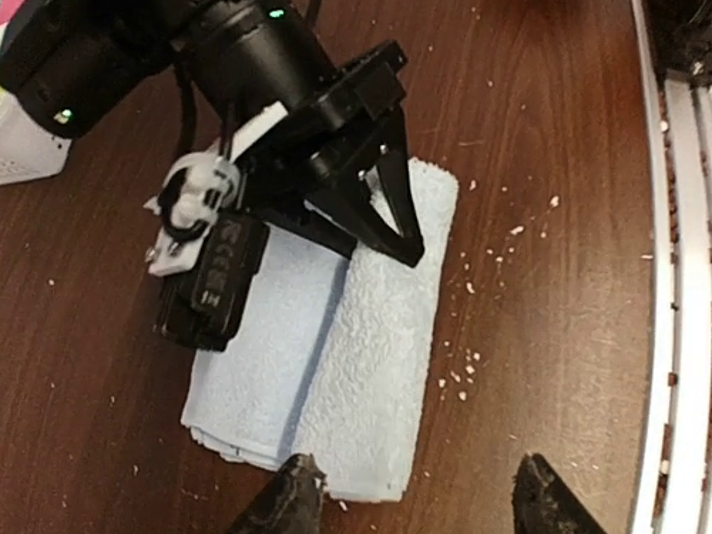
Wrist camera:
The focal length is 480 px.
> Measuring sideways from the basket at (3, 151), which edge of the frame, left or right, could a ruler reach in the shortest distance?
left
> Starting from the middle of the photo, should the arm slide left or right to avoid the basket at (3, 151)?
right
